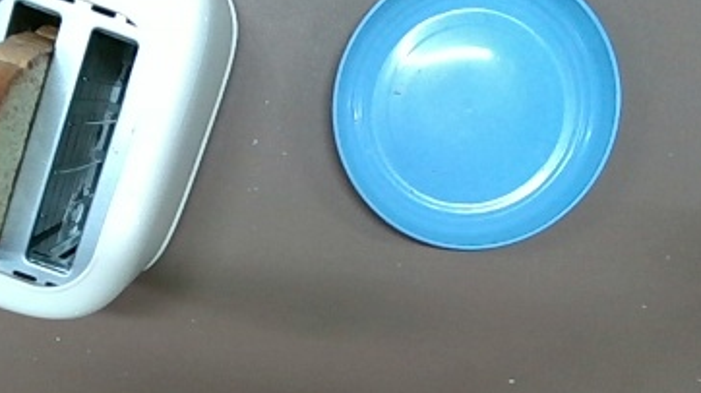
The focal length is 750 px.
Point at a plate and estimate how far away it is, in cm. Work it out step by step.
Pixel: (479, 91)
Edge pixels: (334, 103), (620, 103)
Span in the image = 620 − 334 = 286 px
True span ≈ 19.8 cm
Distance from the camera = focal length × true span / span in the image = 750 × 19.8 / 286 = 51.9 cm
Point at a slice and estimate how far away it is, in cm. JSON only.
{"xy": [0, 86], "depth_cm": 33.2}
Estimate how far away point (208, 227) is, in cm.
56.3
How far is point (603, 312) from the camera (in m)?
0.570
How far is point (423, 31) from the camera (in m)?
0.522
